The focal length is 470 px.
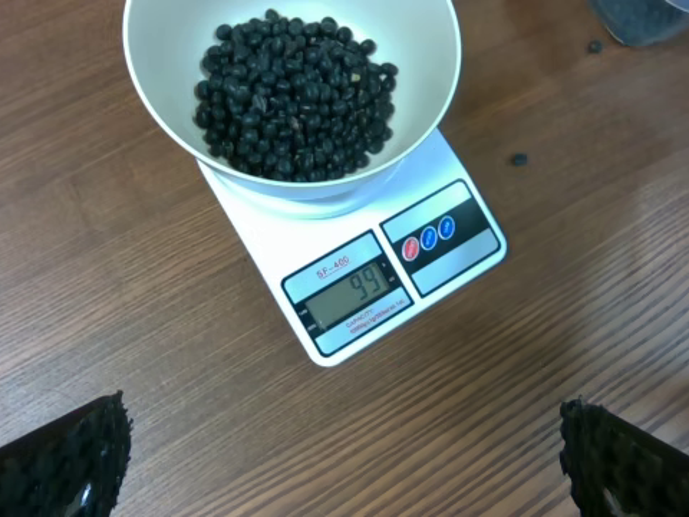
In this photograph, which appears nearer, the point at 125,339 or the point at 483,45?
the point at 125,339

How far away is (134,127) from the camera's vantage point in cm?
32.0

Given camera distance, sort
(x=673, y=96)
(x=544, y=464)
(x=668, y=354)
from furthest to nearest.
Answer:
(x=673, y=96)
(x=668, y=354)
(x=544, y=464)

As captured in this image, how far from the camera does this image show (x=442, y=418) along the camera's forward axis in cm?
30.1

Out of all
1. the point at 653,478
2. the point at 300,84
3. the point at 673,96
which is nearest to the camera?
the point at 653,478

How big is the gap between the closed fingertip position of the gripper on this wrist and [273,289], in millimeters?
196

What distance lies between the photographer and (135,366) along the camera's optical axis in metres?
0.288

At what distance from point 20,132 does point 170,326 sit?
0.165m

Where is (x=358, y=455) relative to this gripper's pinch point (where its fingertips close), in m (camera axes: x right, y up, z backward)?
(0.007, -0.090, -0.196)

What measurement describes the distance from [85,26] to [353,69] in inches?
7.83

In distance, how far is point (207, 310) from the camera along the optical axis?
300 mm

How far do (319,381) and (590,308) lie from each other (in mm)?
199

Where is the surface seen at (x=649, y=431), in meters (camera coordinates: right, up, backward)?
(0.211, -0.119, -0.313)

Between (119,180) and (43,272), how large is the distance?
0.074 metres

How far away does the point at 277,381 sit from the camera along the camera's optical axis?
0.295 meters

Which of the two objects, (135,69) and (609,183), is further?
(609,183)

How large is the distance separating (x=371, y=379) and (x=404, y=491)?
7.2 cm

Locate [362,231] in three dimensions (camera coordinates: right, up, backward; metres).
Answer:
(0.012, 0.017, -0.297)

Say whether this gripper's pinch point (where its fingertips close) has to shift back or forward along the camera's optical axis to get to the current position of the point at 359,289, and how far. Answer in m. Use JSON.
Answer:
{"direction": "forward", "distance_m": 0.198}

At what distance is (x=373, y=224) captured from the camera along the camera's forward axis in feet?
0.982

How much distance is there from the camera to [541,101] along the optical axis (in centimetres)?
35.9

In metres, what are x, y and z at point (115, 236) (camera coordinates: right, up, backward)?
(-0.148, 0.014, -0.303)

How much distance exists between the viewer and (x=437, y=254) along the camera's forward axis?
0.304 meters

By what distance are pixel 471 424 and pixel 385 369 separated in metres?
0.067

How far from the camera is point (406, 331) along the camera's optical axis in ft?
1.018

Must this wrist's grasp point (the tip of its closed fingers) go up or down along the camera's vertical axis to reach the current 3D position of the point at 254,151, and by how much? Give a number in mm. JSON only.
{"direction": "up", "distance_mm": 96}
